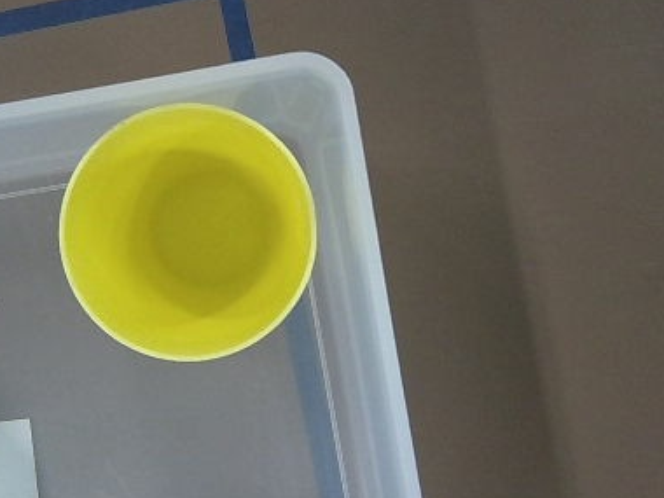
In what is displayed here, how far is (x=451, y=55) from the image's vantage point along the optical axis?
329mm

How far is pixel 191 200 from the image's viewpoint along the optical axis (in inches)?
11.78

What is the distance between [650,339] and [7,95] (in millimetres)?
275

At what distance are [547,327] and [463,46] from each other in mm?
117

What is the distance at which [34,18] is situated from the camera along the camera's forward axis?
31.5cm

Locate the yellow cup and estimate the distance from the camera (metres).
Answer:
(186, 231), 0.300 metres

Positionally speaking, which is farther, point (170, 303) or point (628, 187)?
point (628, 187)

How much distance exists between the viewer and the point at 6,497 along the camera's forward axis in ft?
1.033

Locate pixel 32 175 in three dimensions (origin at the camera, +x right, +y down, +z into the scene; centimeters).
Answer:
(-11.9, -2.9, 31.3)

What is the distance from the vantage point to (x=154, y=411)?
319mm

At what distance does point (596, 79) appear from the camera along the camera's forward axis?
1.098 ft

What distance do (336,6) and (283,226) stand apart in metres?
0.102

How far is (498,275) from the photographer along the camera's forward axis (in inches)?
13.11

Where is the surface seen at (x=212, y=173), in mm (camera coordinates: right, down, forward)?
(-44, -28, 295)

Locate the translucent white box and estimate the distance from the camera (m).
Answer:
[380, 357], 0.297 m

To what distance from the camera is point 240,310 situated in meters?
0.286

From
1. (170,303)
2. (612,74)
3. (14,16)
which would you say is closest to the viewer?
(170,303)

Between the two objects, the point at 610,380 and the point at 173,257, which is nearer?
the point at 173,257

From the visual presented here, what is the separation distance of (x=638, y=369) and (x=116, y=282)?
0.685ft
